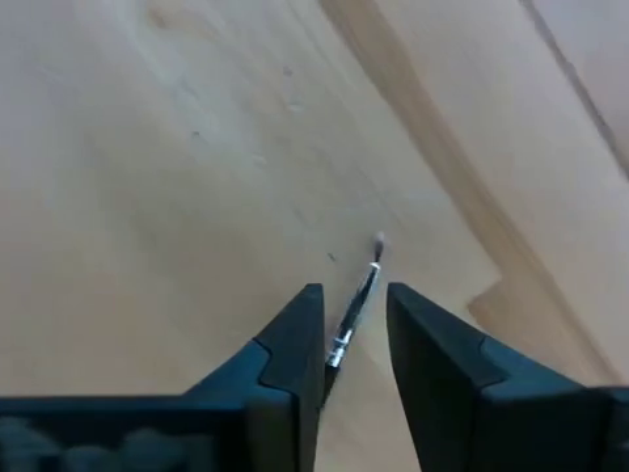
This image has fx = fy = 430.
[request] Depth to the thin brush at (362, 289), please. Round it.
[reply] Approx. 0.12m.
